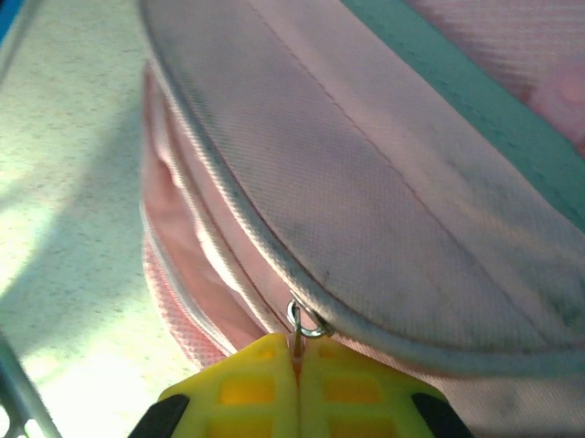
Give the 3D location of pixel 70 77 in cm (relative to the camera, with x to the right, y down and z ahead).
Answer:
(-23.2, -15.2, 36.9)

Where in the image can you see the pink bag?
(384, 201)

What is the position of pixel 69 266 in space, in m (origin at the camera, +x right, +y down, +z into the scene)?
(-0.205, 0.041, 0.325)

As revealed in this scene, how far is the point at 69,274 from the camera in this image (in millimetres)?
324

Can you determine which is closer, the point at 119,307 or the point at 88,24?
the point at 119,307

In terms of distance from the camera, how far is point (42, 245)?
34.6 centimetres

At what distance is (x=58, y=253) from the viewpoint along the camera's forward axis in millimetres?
335

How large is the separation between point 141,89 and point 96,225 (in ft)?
0.425

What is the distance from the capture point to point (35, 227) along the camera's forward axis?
35.5 cm

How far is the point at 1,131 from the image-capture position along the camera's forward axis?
407mm

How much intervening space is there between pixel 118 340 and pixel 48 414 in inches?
4.04

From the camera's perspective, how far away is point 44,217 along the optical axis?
35.1 centimetres

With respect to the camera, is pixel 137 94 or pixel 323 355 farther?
pixel 137 94

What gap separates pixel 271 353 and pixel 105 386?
10.83 inches

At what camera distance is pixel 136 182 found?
0.305 m

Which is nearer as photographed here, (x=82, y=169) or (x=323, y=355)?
(x=323, y=355)

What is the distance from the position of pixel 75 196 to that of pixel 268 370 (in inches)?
13.26

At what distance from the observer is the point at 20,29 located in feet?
1.392
